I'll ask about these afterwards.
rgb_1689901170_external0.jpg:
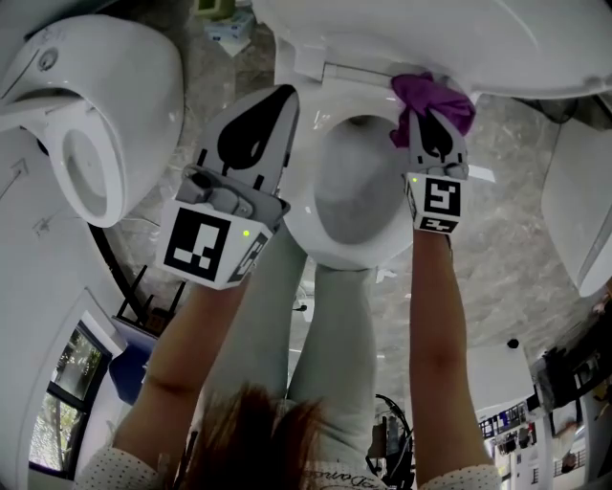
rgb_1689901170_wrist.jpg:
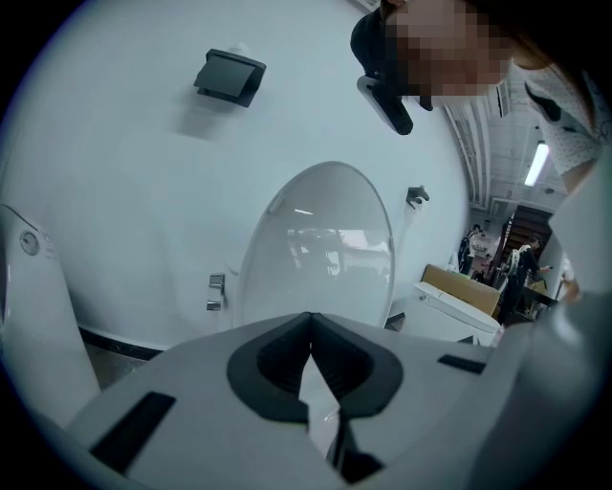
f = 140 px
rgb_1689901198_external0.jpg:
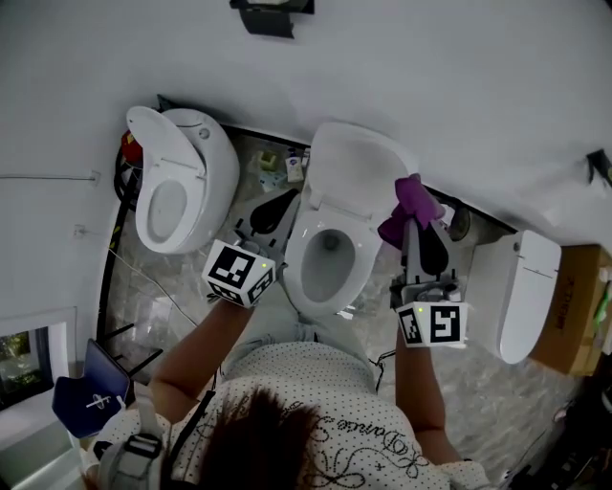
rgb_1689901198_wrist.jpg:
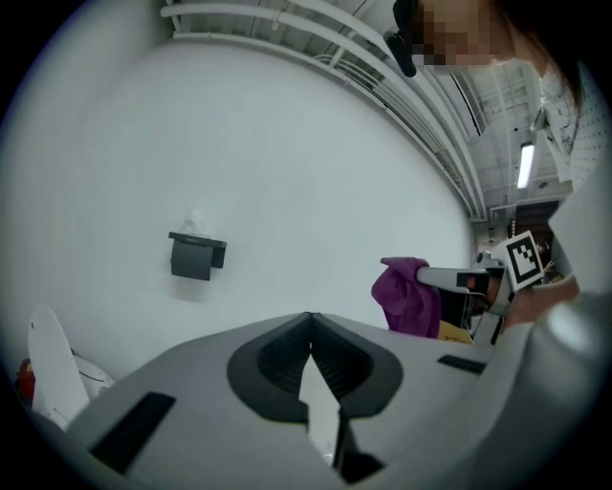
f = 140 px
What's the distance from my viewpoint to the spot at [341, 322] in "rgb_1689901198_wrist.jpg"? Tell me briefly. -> Estimated at 9.1 centimetres.
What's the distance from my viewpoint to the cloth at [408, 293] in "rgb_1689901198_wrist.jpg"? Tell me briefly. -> The depth is 19.4 centimetres.
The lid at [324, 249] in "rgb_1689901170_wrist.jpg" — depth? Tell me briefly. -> About 23.1 centimetres.
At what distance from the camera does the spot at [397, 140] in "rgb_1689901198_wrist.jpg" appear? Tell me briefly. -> The depth is 106.5 centimetres.
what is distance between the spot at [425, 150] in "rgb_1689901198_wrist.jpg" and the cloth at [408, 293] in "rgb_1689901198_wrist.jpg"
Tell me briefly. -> Estimated: 201.6 centimetres.
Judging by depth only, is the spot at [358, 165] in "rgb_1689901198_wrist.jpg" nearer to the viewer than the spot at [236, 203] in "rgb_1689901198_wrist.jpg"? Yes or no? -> no
